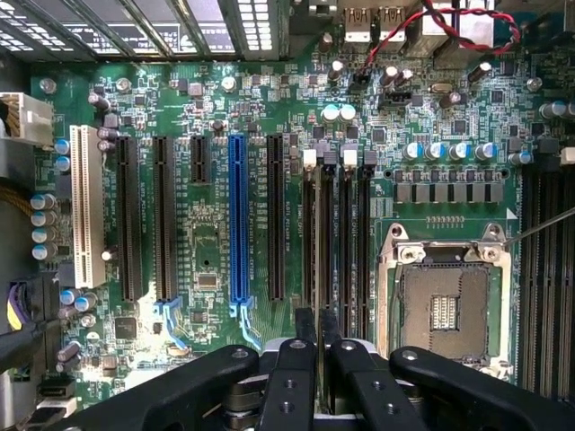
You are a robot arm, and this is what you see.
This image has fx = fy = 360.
Prompt: What is the distance between the camera and the white latches at (310, 159)? (Unit: mm)
Response: About 181 mm

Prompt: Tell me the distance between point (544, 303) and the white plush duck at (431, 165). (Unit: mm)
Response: There isn't a white plush duck in this view.

Prompt: Please tell me the depth of point (48, 312) as seen from the camera. (Unit: mm)
Response: About 188 mm

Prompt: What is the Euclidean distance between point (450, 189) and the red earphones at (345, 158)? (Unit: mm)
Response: The camera can't see the red earphones from here.

Prompt: Find the real distance, not the image one, between point (39, 193) and point (326, 119). (Unit: mm)
Response: About 164 mm

